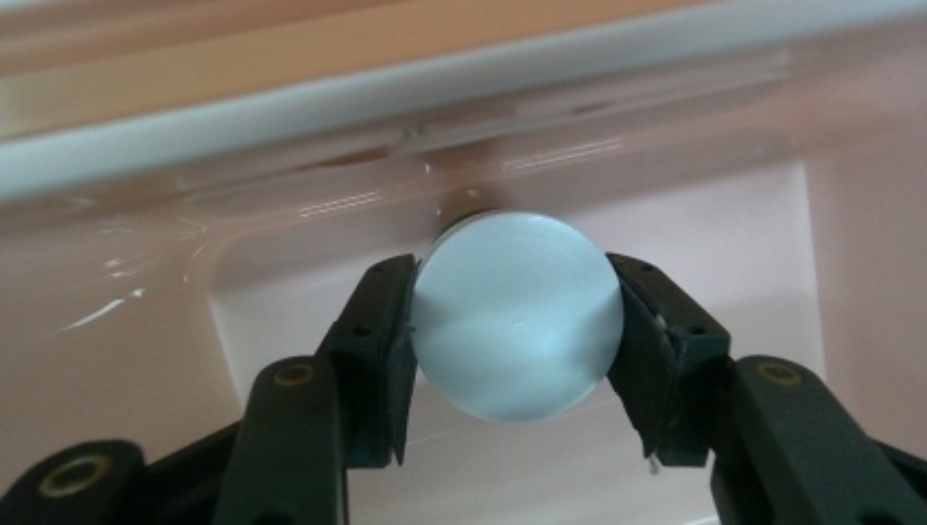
<question>I need the width of the pale round disc. Answer in metres. Roughly is fine. Use a full sentence. Don't guess: give 'N/A' if it isn't shown.</question>
<answer>A grasp on the pale round disc requires a jaw opening of about 0.04 metres.</answer>
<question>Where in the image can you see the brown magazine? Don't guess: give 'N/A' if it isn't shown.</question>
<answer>N/A</answer>
